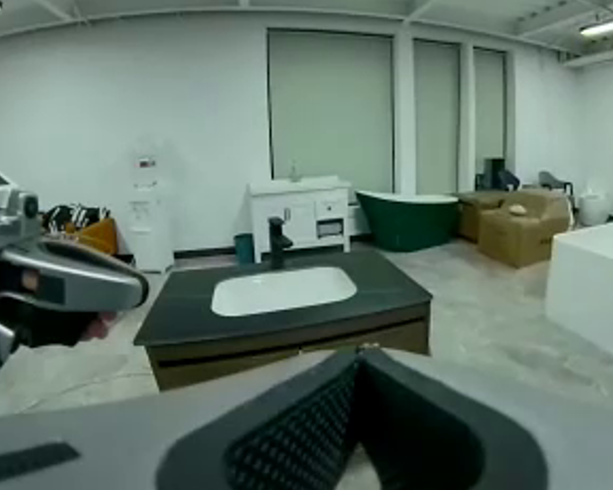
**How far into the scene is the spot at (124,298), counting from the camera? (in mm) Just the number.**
233

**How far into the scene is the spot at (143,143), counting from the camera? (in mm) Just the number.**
3108

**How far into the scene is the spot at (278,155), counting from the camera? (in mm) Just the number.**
3691

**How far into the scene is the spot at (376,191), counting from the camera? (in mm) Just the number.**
3996

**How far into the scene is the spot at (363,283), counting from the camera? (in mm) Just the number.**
1056

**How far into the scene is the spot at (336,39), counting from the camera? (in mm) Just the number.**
3390

